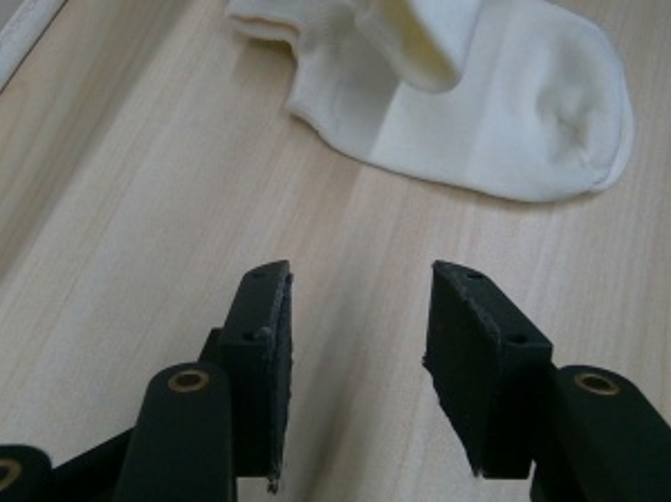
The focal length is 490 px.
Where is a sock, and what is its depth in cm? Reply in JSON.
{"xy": [519, 137], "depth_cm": 17.0}
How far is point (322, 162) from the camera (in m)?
0.161
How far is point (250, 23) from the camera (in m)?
0.175
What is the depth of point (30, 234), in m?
0.146
